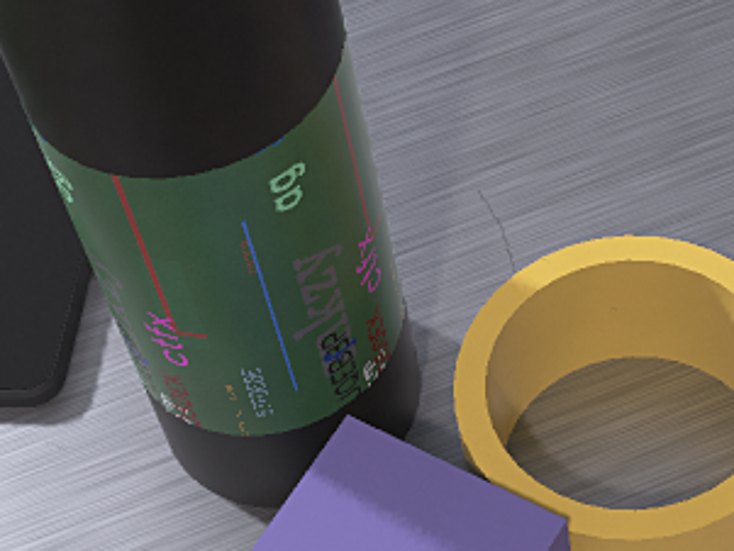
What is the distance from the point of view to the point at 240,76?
42.2 cm

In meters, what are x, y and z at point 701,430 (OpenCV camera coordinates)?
(0.094, 0.044, 0.557)

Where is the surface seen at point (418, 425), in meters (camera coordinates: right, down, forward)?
(0.015, 0.043, 0.571)

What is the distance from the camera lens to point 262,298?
1.579 feet

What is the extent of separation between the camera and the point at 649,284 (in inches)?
21.39

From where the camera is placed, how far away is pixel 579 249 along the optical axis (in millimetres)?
540

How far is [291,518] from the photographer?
49.7cm

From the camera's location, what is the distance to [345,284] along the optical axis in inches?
19.55

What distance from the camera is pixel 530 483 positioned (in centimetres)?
50.1

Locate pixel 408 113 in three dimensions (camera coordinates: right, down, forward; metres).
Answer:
(0.013, -0.052, 0.639)

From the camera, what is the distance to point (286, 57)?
1.405 feet

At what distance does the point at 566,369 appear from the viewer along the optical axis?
57.2cm
